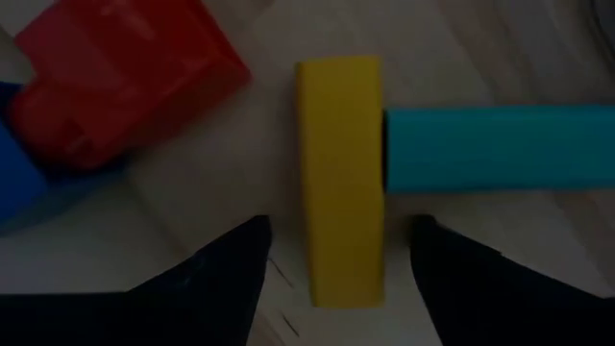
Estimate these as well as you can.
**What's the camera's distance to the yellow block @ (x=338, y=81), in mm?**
approximately 74 mm

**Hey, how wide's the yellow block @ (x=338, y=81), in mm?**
approximately 20 mm

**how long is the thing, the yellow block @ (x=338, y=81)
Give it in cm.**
approximately 6.5 cm

